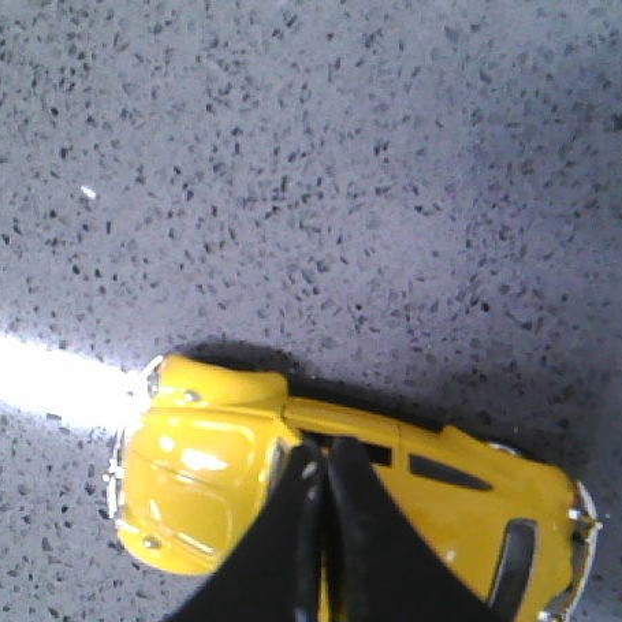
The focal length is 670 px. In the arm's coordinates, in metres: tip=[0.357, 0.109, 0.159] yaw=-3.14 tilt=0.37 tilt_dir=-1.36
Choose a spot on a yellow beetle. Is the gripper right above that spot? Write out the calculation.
Yellow beetle: at (193, 472)
Going straight down, the gripper lands at: (348, 440)
Gap right in the picture ≈ -0.032 m
Gap up in the picture ≈ -0.001 m
Picture right, in the arm's axes = (cos(yaw), sin(yaw)) = (cos(-3.14), sin(-3.14)) = (-1.000, -0.002)
Picture up, in the arm's axes = (-sin(yaw), cos(yaw)) = (0.002, -1.000)
Move = gap right × picture right + gap up × picture up = -0.032 × (-1.000, -0.002) + (-0.001) × (0.002, -1.000) = (0.032, 0.001) m
Goal = tip + move = (0.357, 0.109) + (0.032, 0.001) = (0.389, 0.110) m
Length of the move = √(0.032² + 0.001²) = 0.032 m
Lined up (within 0.02 m)? 0.032 ≥ 0.02, so no
